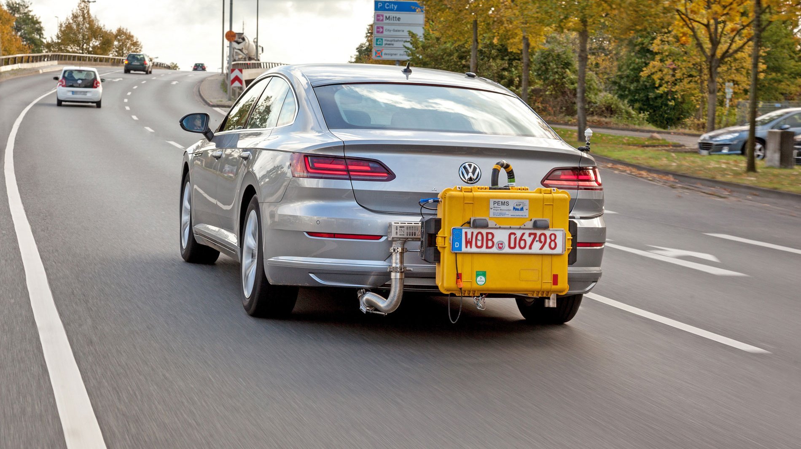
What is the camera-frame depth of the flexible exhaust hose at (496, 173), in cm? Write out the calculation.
Edges: (499, 160), (499, 186)
True size parallel to the image plane ≈ 14.1 cm
Size in pixels = 186 - 160 = 26 px
Focal length ≈ 1020 px
Depth = focal length · true size / size in pixels = 1020 · 14.1 / 26 = 553.2 cm
